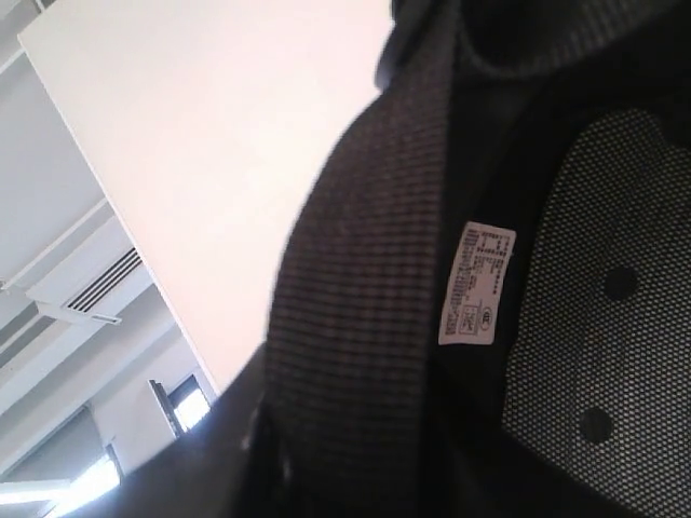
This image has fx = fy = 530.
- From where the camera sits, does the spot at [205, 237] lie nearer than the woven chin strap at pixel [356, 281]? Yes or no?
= no
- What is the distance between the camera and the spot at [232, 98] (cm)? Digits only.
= 130.9
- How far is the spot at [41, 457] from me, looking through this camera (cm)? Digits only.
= 387.7
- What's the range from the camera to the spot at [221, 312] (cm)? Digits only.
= 110.5
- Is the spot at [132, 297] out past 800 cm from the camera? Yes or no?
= no
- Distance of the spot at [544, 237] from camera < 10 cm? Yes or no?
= no
